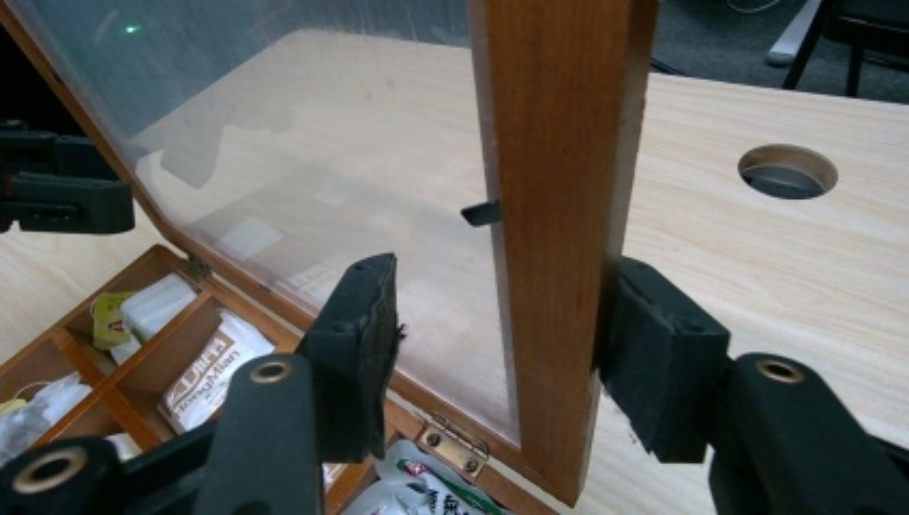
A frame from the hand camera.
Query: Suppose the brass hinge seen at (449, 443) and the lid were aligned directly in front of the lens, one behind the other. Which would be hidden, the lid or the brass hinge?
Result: the brass hinge
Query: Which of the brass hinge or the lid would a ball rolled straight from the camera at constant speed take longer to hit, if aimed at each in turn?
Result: the brass hinge
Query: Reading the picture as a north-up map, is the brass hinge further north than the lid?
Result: no
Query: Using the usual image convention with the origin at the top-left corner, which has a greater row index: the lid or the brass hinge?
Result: the brass hinge
